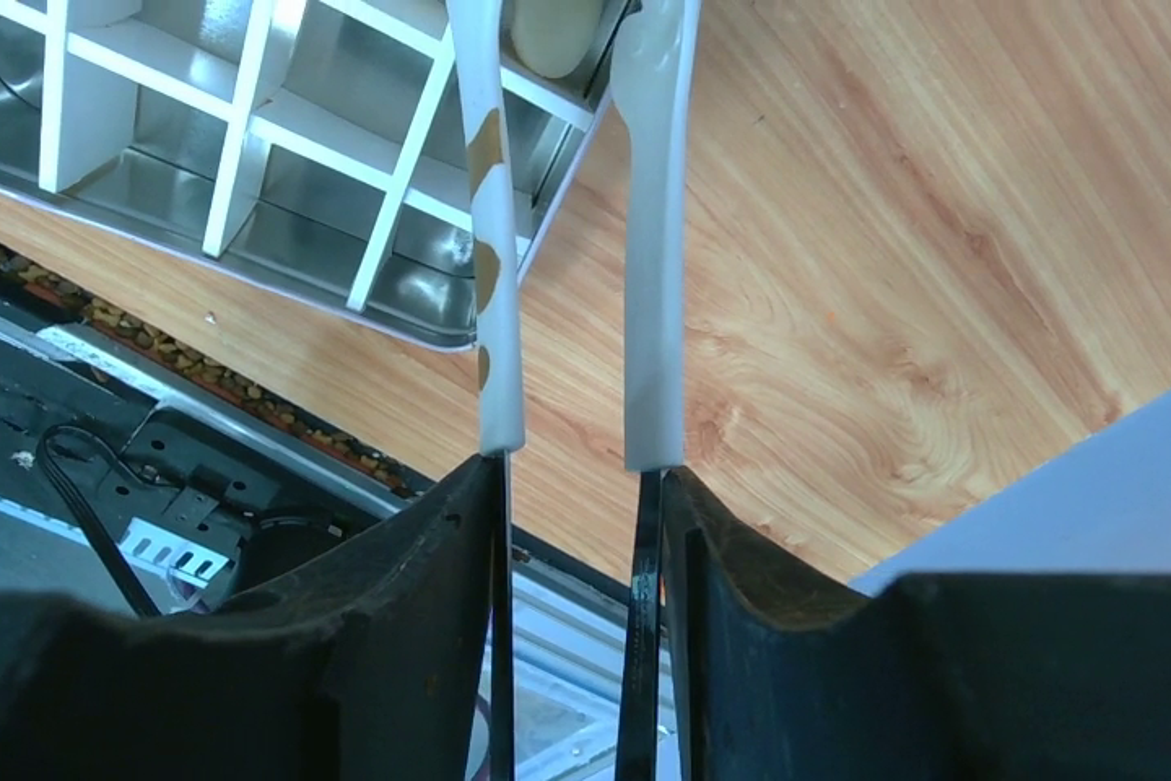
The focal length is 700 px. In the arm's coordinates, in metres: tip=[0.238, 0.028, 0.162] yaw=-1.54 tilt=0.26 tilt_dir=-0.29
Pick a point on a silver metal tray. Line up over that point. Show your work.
Silver metal tray: at (241, 142)
Going straight down, the gripper lands at: (562, 204)
Offset right in the picture ≈ -0.090 m
Offset up in the picture ≈ 0.044 m
Picture right, in the arm's axes = (cos(yaw), sin(yaw)) = (cos(-1.54), sin(-1.54)) = (0.031, -1.000)
Picture up, in the arm's axes = (-sin(yaw), cos(yaw)) = (1.000, 0.031)
Move = offset right × picture right + offset up × picture up = -0.090 × (0.031, -1.000) + 0.044 × (1.000, 0.031) = (0.041, 0.091) m
New position = tip + move = (0.238, 0.028) + (0.041, 0.091) = (0.279, 0.119) m
Distance to move = √(0.041² + 0.091²) = 0.100 m
Lined up to begin with (within 0.02 m)? 0.100 ≥ 0.02, so no
